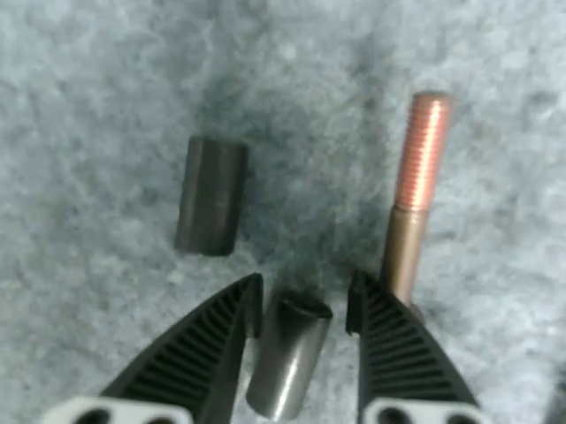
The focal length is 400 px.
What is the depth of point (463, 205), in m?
0.121
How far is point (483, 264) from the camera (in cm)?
12.2
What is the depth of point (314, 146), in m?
0.123
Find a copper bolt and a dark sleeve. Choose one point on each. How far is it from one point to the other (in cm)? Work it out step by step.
Copper bolt: pixel (414, 189), depth ~ 10.3 cm
Dark sleeve: pixel (286, 355), depth ~ 11.8 cm
Difference in the image plane ~ 5.9 cm
Depth difference = 11.8 - 10.3 = 1.5 cm
Total distance = sqrt(difference in the image plane**2 + depth difference**2) = sqrt(5.9**2 + 1.5**2) = 6.1 cm
